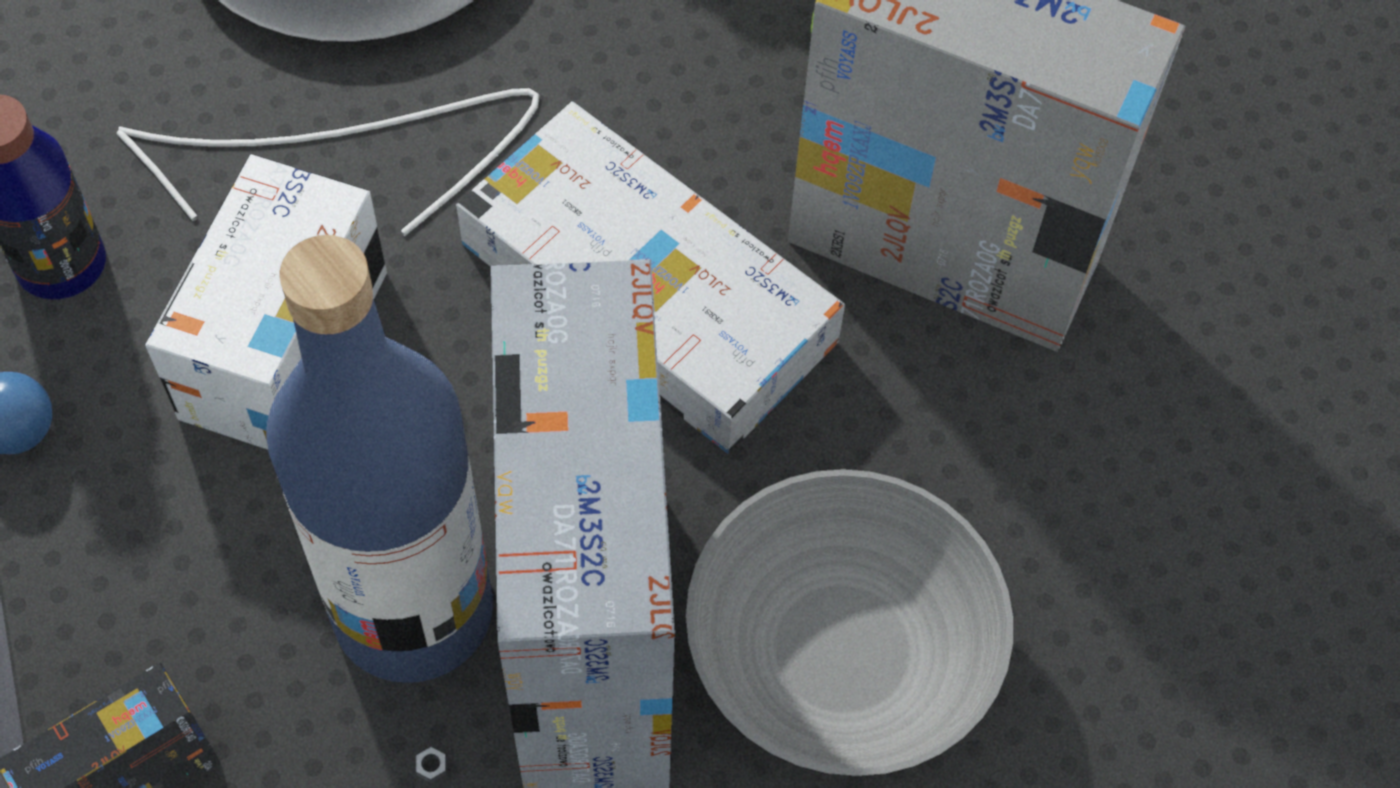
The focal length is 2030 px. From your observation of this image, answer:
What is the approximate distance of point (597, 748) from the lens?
33.61 inches

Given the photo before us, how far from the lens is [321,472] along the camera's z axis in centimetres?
76.7

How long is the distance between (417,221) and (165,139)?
5.73 inches

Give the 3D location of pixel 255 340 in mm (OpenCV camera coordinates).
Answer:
(-205, -25, 938)

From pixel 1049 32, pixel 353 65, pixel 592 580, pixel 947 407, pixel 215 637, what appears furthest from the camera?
pixel 353 65

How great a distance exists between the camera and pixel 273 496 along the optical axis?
0.984m

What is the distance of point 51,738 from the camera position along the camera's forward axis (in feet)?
2.802

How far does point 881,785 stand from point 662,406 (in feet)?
0.717

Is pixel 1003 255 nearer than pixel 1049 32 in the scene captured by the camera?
No

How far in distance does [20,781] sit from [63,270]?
281mm

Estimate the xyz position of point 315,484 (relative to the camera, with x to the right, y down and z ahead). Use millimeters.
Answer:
(-146, 34, 772)

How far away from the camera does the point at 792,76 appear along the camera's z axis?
111.1 centimetres

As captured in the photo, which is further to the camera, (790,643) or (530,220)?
(530,220)

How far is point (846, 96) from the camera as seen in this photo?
0.934 metres

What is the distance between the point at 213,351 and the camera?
3.068ft

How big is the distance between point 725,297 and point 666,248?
4.0 cm

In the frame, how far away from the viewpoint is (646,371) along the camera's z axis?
2.602ft

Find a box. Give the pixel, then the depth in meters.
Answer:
[976, 146], 0.922 meters
